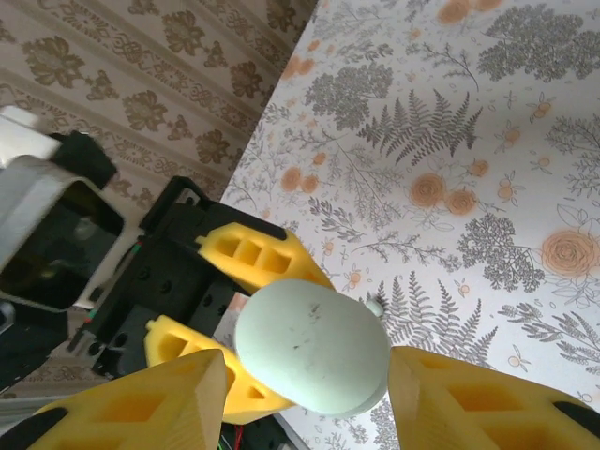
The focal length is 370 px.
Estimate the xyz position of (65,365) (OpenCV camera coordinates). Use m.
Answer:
(-0.427, 0.252, 0.650)

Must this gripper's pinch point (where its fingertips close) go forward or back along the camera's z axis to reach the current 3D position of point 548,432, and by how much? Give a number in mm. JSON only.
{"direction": "back", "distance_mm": 37}

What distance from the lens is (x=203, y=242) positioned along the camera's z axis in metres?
0.16

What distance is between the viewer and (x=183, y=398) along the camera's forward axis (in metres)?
0.07

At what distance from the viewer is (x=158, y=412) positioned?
2.47 inches

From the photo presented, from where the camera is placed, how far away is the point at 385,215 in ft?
1.43

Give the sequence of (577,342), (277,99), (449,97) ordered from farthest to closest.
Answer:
(277,99) → (449,97) → (577,342)

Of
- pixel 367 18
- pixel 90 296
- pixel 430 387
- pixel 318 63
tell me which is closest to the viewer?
pixel 430 387

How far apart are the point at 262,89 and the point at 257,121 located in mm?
62

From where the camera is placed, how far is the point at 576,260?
1.001ft

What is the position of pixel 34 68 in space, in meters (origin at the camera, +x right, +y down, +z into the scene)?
(-0.364, -0.211, 0.490)

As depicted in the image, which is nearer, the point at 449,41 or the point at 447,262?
the point at 447,262

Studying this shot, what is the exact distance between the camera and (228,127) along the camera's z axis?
2.304 feet

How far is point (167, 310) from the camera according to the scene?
178mm

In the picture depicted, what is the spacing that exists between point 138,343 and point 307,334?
0.237 feet

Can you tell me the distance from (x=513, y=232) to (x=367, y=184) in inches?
7.02

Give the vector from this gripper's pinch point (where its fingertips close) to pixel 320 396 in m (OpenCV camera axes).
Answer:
(0.004, 0.019, 0.023)

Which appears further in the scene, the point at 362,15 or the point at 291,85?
the point at 291,85

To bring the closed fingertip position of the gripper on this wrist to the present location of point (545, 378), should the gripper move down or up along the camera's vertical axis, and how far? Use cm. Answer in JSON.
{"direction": "down", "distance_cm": 9.0}

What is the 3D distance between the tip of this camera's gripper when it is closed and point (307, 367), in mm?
28

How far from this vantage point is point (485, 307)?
340mm

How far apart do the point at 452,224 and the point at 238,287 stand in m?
0.26

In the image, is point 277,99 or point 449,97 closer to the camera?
point 449,97

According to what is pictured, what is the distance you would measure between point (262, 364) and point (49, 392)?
0.72m

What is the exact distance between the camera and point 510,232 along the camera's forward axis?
344 millimetres

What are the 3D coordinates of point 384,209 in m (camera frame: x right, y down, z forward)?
(0.098, -0.018, 0.439)

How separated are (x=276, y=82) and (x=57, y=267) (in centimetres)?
67.7
